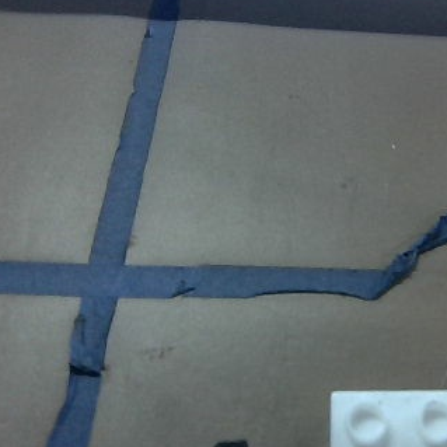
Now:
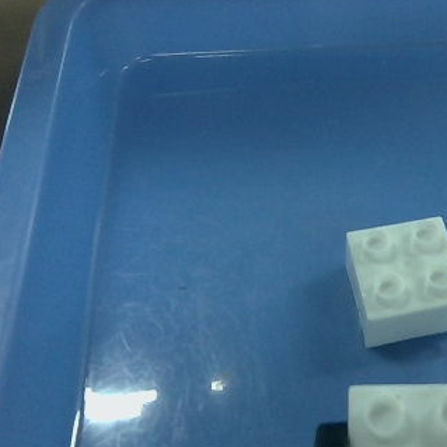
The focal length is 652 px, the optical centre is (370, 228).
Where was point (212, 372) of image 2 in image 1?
out of view
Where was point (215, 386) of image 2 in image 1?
out of view
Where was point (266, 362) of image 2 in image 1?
out of view
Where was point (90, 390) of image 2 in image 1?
out of view
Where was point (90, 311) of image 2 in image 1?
out of view
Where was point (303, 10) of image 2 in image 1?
out of view
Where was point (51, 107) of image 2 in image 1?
out of view
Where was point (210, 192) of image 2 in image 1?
out of view
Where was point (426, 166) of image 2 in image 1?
out of view
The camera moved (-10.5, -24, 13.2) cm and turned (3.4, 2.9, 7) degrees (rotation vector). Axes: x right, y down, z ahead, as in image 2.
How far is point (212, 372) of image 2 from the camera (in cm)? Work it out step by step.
Same point in image 1: out of view, so can't triangulate
Estimated depth ≈ 19.9 cm
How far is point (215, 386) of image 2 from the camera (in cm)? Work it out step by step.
Same point in image 1: out of view, so can't triangulate
Estimated depth ≈ 19.7 cm
